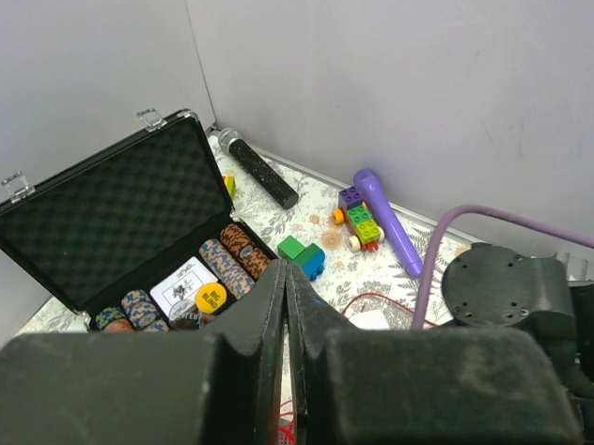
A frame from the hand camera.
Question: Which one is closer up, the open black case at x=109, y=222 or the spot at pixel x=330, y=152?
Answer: The open black case at x=109, y=222

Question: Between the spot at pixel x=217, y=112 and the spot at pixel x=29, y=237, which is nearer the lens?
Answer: The spot at pixel x=29, y=237

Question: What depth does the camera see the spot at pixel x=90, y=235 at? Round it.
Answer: About 52 cm

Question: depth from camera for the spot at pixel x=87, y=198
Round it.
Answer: About 49 cm

